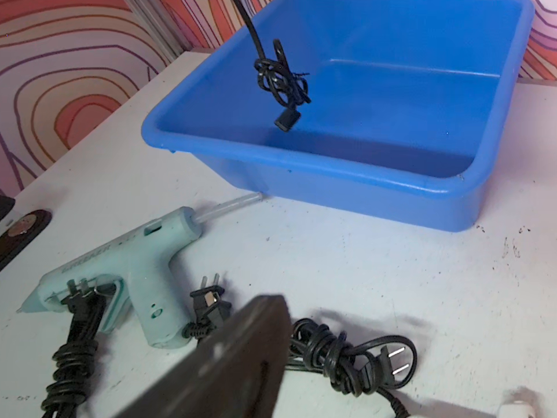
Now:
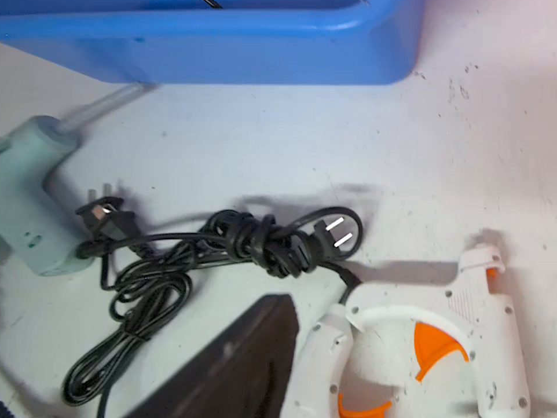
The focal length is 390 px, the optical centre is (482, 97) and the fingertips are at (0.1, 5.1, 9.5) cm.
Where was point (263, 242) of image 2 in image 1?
[337, 356]
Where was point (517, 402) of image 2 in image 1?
out of view
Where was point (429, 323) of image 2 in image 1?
out of view
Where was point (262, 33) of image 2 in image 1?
[381, 185]
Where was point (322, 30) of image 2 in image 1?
[424, 191]
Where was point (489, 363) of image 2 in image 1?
out of view
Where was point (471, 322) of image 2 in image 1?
out of view
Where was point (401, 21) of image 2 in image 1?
[477, 187]
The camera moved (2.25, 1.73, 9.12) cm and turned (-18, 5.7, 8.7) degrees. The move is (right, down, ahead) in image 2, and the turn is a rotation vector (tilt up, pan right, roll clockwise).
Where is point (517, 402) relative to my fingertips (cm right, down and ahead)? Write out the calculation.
In image 1: out of view, so can't triangulate
Depth by eye ≈ 24.1 cm
Right of the camera ≈ 2.2 cm
Down from the camera ≈ 17.6 cm
From the fingertips = (right, down, depth) - fingertips = (2.2, 17.6, 24.1) - (0.1, 5.1, 9.5) = (2.1, 12.5, 14.6) cm
Between the fingers? no
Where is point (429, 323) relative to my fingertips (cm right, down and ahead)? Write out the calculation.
In image 1: out of view, so can't triangulate
Depth by eye ≈ 25.8 cm
Right of the camera ≈ -3.5 cm
Down from the camera ≈ 13.9 cm
From the fingertips = (right, down, depth) - fingertips = (-3.5, 13.9, 25.8) - (0.1, 5.1, 9.5) = (-3.6, 8.8, 16.3) cm
Between the fingers? no
